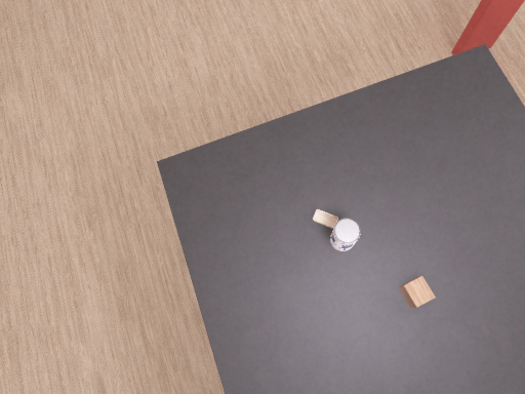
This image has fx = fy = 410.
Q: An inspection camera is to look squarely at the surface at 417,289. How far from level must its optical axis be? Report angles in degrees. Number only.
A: 90
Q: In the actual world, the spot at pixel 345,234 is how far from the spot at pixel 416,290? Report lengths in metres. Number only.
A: 0.23
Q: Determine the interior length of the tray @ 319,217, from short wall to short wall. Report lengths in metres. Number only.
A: 0.06
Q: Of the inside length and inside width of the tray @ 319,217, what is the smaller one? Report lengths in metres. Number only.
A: 0.03
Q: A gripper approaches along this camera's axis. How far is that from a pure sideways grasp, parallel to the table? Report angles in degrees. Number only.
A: 73
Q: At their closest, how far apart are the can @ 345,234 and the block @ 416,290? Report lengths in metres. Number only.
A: 0.16
